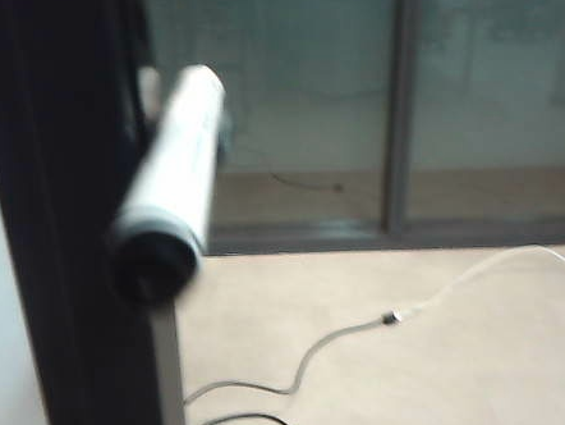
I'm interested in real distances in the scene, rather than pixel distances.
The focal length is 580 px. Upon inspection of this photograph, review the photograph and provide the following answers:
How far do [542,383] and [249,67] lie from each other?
1.105 meters

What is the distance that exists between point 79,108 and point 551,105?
1.820m

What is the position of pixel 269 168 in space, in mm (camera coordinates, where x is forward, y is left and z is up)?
(1787, 41, 135)

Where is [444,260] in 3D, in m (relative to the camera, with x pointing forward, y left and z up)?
(1.793, -0.501, -0.149)

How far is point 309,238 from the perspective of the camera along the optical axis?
1.803 meters

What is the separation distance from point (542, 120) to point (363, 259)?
668 mm

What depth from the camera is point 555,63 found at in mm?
1666

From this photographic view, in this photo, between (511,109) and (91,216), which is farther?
(511,109)

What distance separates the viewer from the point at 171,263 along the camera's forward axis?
0.093 meters

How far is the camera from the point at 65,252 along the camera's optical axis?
0.138 meters

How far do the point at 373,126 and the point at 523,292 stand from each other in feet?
2.099

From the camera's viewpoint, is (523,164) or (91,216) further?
(523,164)

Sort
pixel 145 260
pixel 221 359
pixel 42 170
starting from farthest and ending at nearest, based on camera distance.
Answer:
1. pixel 221 359
2. pixel 42 170
3. pixel 145 260

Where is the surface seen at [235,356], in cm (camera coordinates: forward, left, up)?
(138.6, 11.2, -34.6)

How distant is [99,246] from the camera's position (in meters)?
0.137

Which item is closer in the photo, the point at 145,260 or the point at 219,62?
the point at 145,260

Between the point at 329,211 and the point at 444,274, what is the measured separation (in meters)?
0.402

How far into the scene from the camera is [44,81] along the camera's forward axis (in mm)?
122

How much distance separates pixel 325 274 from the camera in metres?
1.714

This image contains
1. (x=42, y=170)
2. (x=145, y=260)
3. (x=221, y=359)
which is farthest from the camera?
(x=221, y=359)

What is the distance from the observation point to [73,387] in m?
0.155

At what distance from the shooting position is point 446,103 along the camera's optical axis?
1.701 m

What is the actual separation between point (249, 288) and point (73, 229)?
1523mm
